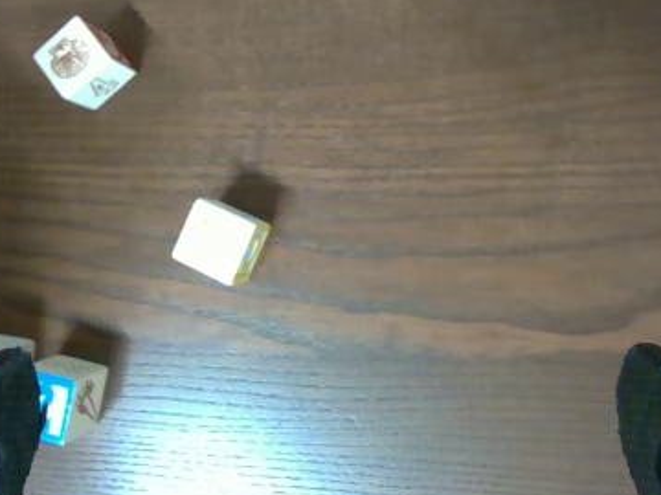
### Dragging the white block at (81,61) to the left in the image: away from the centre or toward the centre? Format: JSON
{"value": "away from the centre"}

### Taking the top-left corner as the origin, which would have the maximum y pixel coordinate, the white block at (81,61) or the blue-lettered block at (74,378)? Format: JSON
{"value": "the blue-lettered block"}

